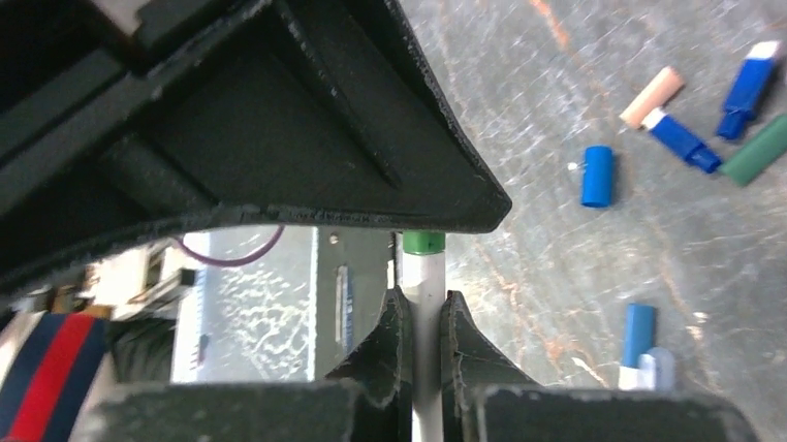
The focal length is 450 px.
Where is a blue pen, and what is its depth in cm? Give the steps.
Position in the image: (743, 97)
Edge pixels: (728, 138), (766, 41)
Span in the image = √((766 - 728)² + (138 - 41)²) = 104 px
Real span ≈ 4.2 cm
Depth = focal length · real span / span in the image = 450 · 4.2 / 104 = 18.2 cm
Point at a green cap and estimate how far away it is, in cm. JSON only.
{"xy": [780, 134], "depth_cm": 18.5}
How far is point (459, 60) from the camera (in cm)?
34.7
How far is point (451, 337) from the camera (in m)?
0.101
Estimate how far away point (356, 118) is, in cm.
9.9
